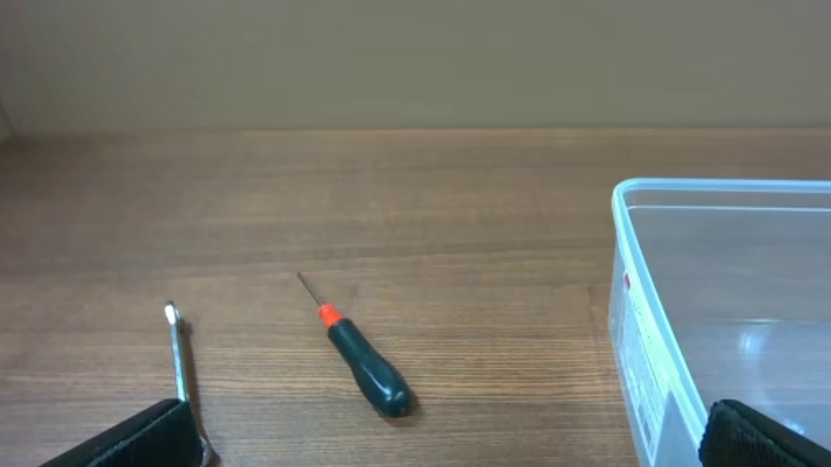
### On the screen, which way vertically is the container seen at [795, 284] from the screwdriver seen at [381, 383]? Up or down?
up

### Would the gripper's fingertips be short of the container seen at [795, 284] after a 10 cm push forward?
yep

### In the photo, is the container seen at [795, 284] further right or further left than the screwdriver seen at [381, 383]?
right

